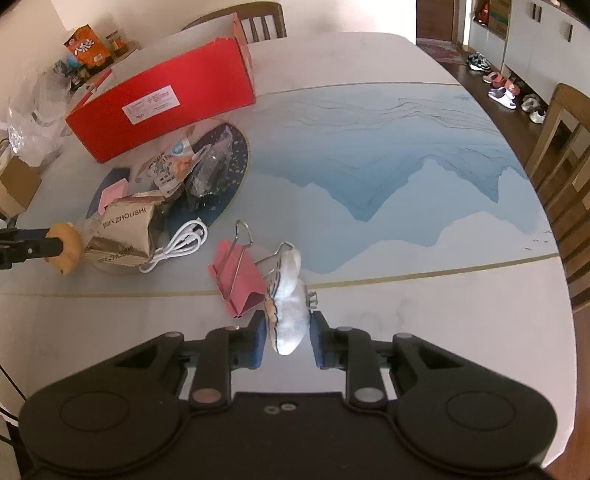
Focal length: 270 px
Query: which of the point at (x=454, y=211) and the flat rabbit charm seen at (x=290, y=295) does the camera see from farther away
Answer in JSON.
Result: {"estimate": "point at (x=454, y=211)"}
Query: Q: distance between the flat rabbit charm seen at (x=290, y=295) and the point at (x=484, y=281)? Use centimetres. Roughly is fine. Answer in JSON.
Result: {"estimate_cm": 16}
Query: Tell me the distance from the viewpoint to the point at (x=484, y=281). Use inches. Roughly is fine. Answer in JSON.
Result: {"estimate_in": 7}
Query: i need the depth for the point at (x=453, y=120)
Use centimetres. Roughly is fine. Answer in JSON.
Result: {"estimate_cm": 26}
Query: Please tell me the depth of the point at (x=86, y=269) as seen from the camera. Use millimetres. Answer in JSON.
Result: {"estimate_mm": 256}
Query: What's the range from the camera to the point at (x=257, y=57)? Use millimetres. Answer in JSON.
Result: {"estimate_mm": 437}
